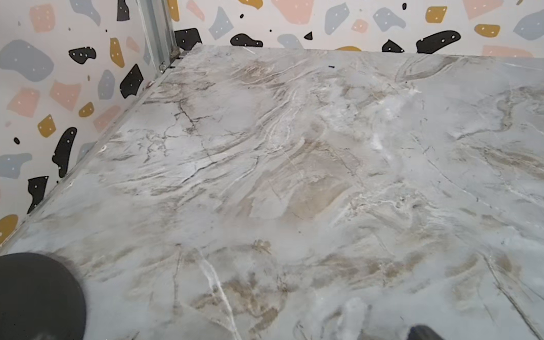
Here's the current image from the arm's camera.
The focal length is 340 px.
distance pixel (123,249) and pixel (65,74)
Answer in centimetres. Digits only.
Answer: 22.8
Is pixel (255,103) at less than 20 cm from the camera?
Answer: Nope
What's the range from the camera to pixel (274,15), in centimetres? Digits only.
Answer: 47.9
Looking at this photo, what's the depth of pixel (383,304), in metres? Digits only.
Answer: 0.215
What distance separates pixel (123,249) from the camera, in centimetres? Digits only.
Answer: 23.9
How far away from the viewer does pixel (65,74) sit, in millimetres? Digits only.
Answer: 354
